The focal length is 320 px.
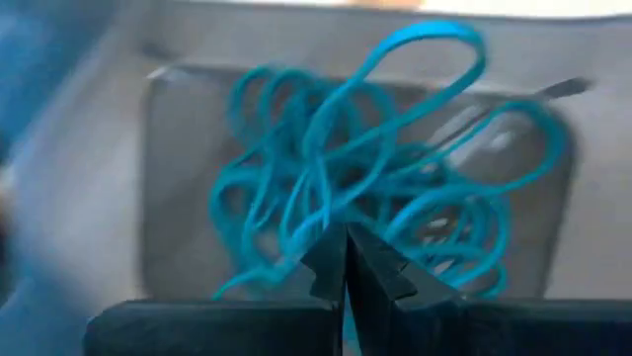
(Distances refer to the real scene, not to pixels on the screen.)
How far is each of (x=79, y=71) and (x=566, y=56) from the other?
0.199m

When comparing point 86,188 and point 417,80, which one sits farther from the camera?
point 86,188

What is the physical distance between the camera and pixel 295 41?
0.128 meters

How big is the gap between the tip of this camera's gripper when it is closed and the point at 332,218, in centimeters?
1.7

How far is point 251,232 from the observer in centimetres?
13.3

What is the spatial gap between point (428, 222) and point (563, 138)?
56 millimetres

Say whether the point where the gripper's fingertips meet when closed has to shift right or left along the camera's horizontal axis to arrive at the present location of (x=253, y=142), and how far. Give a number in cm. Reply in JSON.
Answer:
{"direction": "left", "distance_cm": 3.6}

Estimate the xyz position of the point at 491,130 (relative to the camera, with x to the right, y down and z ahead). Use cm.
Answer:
(6.3, -1.8, 11.5)

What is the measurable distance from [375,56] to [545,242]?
0.307 ft

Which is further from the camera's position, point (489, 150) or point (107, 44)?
point (107, 44)

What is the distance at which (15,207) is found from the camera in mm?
161

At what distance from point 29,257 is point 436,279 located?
19.9 centimetres

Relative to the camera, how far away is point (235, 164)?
132mm

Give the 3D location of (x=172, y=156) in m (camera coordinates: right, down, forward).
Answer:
(-0.063, -0.010, 0.137)

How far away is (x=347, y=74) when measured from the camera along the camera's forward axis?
0.399 ft

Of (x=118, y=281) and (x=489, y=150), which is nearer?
(x=489, y=150)

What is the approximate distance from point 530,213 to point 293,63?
0.106 metres

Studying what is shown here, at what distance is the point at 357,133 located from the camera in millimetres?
122

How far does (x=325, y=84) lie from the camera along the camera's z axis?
0.403 feet

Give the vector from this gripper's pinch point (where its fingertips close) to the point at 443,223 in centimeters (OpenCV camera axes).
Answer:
(3.8, -0.3, 1.2)

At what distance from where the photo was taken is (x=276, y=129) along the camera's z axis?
126mm

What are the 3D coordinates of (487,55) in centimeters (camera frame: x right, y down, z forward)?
(6.1, -4.5, 11.5)

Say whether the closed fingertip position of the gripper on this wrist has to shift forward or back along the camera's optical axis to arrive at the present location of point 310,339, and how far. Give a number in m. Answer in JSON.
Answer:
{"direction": "back", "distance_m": 0.074}

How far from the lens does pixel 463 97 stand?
116 millimetres

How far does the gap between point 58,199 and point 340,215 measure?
0.459 ft
